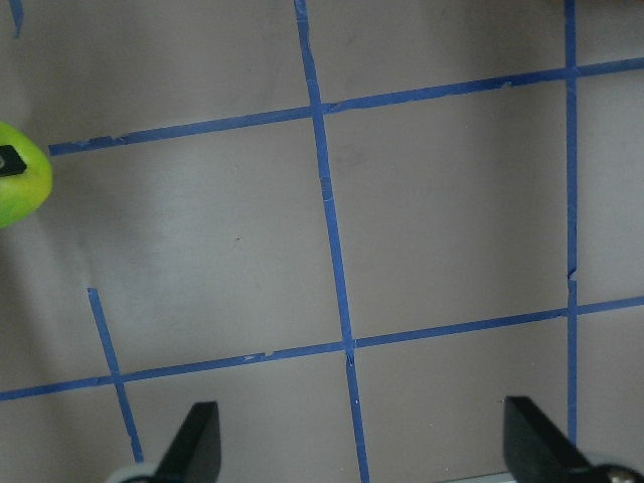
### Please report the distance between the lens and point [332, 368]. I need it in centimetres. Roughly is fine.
Point [332, 368] sits about 49 cm away.

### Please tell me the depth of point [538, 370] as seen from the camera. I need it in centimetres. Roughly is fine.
Approximately 50 cm.

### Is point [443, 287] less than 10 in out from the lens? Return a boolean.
False

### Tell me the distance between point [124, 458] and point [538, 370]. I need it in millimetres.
About 461 mm.

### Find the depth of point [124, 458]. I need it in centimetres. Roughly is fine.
I'd estimate 51 cm.

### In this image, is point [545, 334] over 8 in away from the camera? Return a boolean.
True

